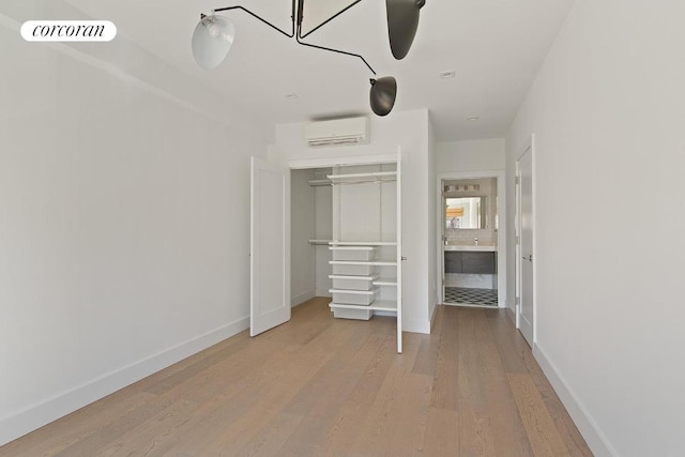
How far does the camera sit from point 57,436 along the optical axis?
2047mm

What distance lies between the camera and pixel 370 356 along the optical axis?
3.37 metres

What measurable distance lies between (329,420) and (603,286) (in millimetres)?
1766

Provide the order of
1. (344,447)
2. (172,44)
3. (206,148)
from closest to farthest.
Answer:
(344,447), (172,44), (206,148)

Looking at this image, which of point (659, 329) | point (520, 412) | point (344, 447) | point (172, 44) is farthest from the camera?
point (172, 44)

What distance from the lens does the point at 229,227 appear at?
395 centimetres

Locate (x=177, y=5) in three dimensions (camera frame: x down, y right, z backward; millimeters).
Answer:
(-1441, -1070, -2271)

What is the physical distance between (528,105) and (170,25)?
3349 millimetres

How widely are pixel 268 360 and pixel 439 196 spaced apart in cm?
382

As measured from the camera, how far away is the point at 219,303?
379 cm

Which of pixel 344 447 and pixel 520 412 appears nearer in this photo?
pixel 344 447

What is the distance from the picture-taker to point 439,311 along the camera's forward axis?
5.26 metres

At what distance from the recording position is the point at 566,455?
6.12ft

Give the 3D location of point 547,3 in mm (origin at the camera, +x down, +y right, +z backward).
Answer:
(-1432, 1306, -2236)

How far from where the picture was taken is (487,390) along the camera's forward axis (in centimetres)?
265

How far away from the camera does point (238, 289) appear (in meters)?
4.09

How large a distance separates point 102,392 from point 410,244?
128 inches

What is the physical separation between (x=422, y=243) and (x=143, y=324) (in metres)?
2.96

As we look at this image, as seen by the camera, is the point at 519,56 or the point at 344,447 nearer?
the point at 344,447

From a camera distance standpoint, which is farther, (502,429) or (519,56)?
(519,56)

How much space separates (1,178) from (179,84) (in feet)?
5.46

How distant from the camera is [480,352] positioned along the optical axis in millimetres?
3479

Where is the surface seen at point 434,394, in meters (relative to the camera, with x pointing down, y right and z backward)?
(1.23, 0.68, -2.59)
